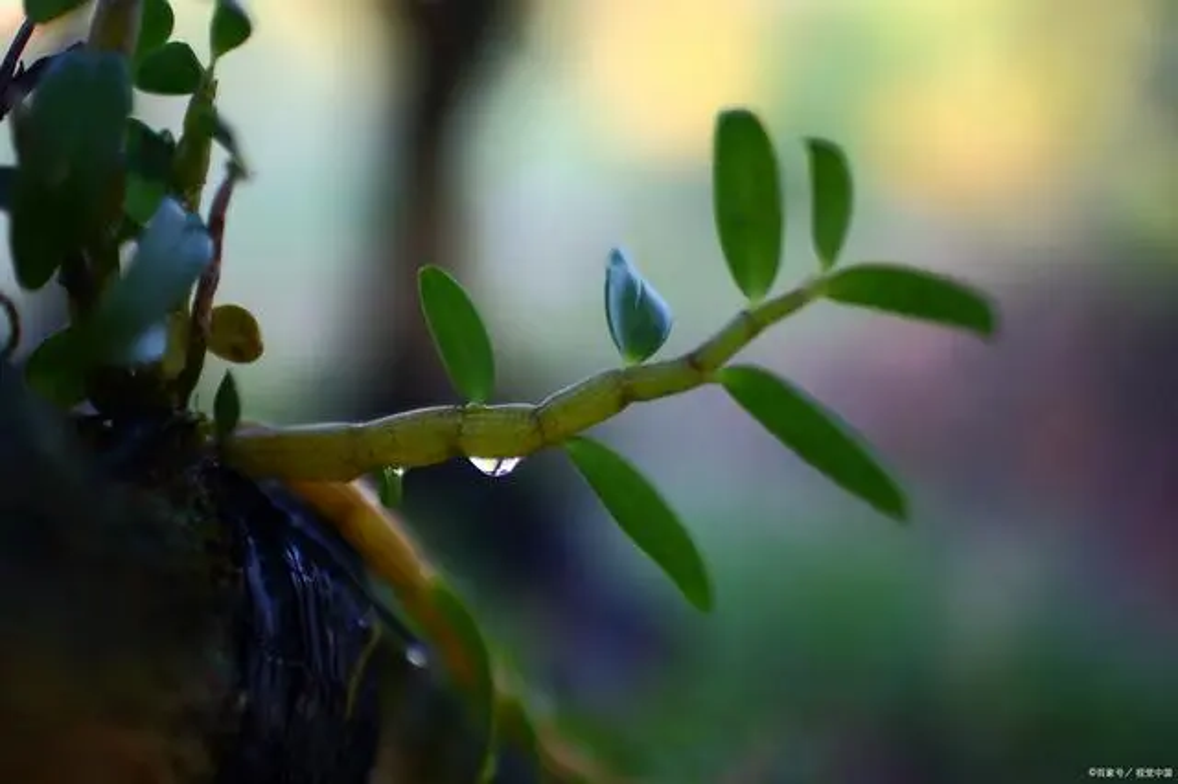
What's the physical length of the green stem at (501, 422)? Round it. Say it as you would aloud.
six centimetres
What's the thick fleshy leaf at (67, 161)'s width? Round it. Say it as you would aloud.
one centimetre
The thick fleshy leaf at (67, 161): how long? Round it. Say it as you would aloud.
two centimetres
